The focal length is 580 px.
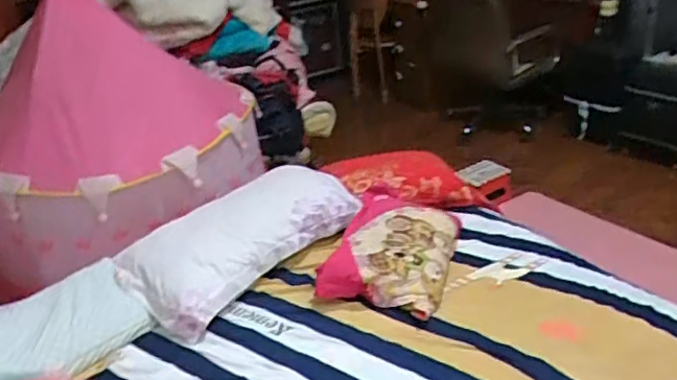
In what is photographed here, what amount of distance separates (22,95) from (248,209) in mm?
754

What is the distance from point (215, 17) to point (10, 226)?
105.7 centimetres

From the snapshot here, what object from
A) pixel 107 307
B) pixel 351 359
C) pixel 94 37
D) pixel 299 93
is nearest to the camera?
pixel 351 359

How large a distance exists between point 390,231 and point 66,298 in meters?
0.840

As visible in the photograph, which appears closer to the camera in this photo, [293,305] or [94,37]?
[293,305]

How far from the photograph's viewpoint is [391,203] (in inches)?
66.95

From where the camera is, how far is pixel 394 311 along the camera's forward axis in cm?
141.8

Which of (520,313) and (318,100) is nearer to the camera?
(520,313)

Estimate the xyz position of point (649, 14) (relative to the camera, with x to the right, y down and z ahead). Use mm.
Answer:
(1165, -659, 2178)

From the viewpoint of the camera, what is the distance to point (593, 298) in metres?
1.367

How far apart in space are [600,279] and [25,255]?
162.2 centimetres

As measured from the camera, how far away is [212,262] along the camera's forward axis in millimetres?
1484

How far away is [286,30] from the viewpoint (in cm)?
250.7

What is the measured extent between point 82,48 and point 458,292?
4.045ft

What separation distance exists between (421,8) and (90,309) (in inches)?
74.72

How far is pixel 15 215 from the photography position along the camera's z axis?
154.5 centimetres

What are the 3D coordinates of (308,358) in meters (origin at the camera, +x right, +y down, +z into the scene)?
(-0.069, 0.391, 1.345)

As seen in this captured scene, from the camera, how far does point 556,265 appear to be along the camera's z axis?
4.864 ft

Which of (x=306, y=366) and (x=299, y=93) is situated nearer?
(x=306, y=366)

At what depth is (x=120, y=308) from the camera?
4.841 feet

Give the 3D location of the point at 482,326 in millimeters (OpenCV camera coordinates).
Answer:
(335, 318, 1347)

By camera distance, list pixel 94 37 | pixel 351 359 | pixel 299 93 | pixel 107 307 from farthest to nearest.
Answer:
pixel 299 93 → pixel 94 37 → pixel 107 307 → pixel 351 359

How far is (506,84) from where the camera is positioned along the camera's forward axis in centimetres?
251.9
